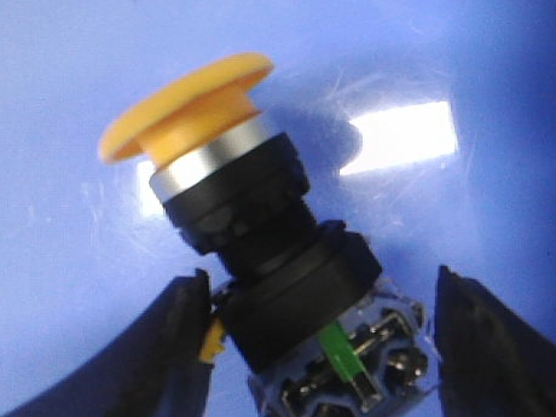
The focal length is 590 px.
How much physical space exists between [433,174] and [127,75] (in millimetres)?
89

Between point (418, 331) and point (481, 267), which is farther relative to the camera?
point (481, 267)

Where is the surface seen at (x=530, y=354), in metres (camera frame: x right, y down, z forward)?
(0.037, 0.021, 0.086)

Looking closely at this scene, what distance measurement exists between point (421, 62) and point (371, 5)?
2.1 centimetres

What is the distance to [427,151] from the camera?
0.533 feet

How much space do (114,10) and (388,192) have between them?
0.091m

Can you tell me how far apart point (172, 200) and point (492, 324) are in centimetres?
6.1

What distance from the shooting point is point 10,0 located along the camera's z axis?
166 mm

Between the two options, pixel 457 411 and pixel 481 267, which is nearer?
pixel 457 411

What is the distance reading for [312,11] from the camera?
16.3cm

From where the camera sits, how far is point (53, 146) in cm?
17.0

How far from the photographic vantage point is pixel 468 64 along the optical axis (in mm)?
159

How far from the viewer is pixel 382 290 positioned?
119 millimetres

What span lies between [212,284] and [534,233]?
0.091 m

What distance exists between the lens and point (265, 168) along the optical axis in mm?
113

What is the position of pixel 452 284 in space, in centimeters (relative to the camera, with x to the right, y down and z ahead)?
(3.4, 1.5, 11.5)

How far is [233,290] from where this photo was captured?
4.69 inches

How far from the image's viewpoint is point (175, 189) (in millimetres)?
113

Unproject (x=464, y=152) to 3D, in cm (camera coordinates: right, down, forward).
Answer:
(5.2, -1.5, 16.1)

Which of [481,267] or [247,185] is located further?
[481,267]

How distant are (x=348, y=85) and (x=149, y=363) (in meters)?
0.102
